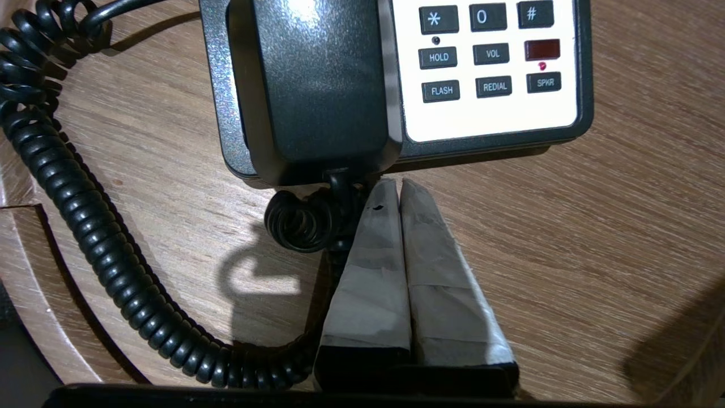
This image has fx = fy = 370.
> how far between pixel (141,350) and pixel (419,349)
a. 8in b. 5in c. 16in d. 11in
b. 5in
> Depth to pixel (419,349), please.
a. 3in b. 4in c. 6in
a. 3in
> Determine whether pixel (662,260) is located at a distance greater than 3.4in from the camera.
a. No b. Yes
b. Yes
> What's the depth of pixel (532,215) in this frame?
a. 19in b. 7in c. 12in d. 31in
b. 7in
